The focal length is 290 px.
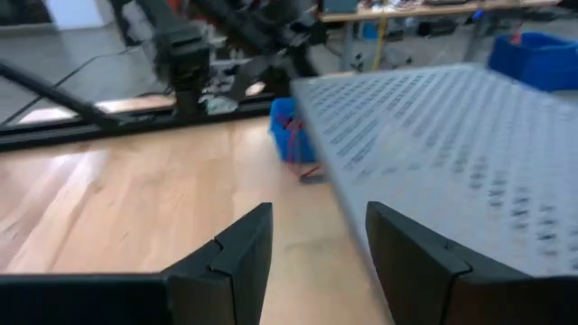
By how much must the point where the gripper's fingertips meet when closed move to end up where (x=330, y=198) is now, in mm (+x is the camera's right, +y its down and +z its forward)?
(39, 24, 255)

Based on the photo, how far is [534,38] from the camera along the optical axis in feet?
8.62

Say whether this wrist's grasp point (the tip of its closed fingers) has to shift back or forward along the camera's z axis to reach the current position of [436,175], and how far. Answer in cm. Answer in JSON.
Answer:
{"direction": "forward", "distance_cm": 6.7}

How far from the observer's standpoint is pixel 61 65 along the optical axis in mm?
3340

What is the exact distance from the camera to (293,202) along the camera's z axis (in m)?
0.36

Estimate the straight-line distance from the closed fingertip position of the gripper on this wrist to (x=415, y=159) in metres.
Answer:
0.11

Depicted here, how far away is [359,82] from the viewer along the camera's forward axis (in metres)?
0.31

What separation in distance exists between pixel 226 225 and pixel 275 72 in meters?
0.19

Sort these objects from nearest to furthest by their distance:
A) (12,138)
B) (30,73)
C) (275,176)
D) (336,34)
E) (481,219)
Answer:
(481,219) < (275,176) < (30,73) < (12,138) < (336,34)

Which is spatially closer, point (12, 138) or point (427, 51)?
point (12, 138)

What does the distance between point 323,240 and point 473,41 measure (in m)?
2.85

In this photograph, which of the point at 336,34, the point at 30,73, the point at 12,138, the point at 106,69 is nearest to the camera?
the point at 30,73

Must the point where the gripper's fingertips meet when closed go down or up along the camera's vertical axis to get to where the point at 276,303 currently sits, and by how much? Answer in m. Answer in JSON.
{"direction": "down", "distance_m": 0.104}

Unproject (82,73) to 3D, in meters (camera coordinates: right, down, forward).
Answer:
(-2.432, -1.056, 3.391)

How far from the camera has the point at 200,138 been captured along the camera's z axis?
1.654ft

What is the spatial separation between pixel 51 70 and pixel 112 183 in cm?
382.1

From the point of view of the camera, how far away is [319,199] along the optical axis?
364 millimetres

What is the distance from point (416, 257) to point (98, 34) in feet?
19.13

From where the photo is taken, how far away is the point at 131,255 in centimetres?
30.5

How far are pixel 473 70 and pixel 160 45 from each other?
0.43m

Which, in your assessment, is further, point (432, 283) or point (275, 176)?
point (275, 176)

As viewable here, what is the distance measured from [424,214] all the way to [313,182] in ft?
0.80

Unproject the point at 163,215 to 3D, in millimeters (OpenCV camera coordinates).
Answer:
(-155, 63, 354)

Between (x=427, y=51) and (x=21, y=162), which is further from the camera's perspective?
(x=427, y=51)

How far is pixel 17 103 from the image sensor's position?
274.7cm

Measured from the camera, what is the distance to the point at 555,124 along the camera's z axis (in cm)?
21.7

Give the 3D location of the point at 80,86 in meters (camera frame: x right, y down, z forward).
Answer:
(-2.206, -0.816, 3.050)
